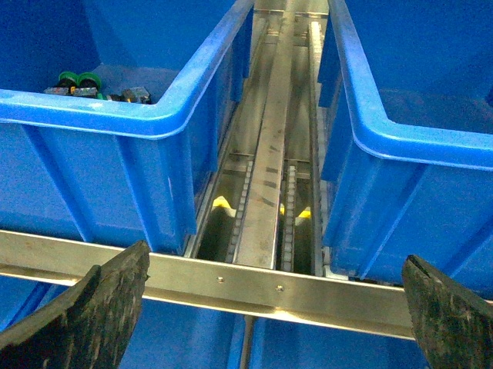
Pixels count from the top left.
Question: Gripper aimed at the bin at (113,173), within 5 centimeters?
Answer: no

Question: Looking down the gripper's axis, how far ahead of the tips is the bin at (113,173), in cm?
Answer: roughly 12.2 centimeters

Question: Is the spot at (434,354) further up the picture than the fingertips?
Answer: no

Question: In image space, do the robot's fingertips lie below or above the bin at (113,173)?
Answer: below

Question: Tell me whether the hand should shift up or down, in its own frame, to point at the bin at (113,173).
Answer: down

